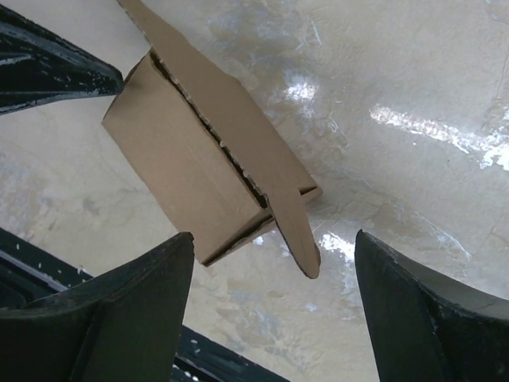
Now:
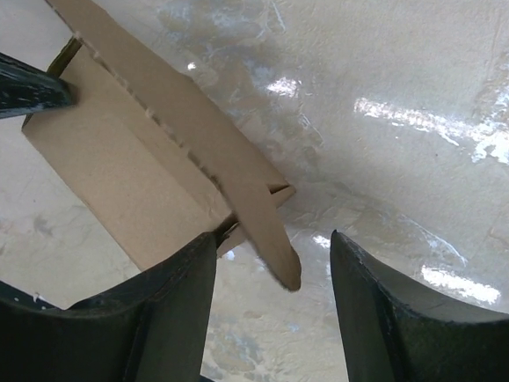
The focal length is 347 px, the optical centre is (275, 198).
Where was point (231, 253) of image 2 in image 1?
[260, 239]
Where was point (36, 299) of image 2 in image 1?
[80, 271]
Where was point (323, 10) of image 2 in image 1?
[356, 29]
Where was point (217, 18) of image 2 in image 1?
[261, 31]
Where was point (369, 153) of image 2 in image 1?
[389, 156]
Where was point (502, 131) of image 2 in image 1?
[507, 143]
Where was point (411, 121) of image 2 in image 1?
[428, 130]
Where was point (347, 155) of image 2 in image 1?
[369, 157]
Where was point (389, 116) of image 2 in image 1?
[409, 125]
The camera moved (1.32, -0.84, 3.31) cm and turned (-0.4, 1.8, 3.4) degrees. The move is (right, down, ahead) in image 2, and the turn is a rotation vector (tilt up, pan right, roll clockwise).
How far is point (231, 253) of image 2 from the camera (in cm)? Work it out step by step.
In image 1: (260, 239)
Lens distortion: small
Corrected for the turn = (260, 239) rotated by (0.4, -1.8, -3.4) degrees = (251, 238)
Shift in x = 251 - 231 = 20 px
Pixels from centre = 251 - 275 = -24 px
Depth = (focal length * move right - pixels from centre * move ahead) / shift = (347 * 1.32 - (-24) * 3.31) / 20 = (458.04 - (-79.44)) / 20 = 537.48 / 20 = 26.9 cm
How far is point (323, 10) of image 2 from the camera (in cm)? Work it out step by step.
In image 1: (356, 29)
Lens distortion: small
Corrected for the turn = (356, 29) rotated by (0.4, -1.8, -3.4) degrees = (335, 23)
Shift in y = 23 - 10 = 13 px
Pixels from centre = 23 - 198 = -175 px
Depth = (focal length * move down - pixels from centre * move ahead) / shift = (347 * (-0.84) - (-175) * 3.31) / 13 = (-291.48 - (-579.25)) / 13 = 287.77 / 13 = 22.1 cm
